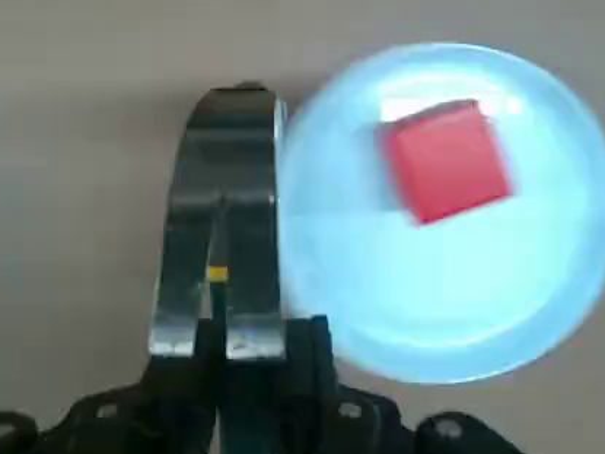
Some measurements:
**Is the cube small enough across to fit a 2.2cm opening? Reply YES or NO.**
NO

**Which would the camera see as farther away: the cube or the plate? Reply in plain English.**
I'd go with the plate.

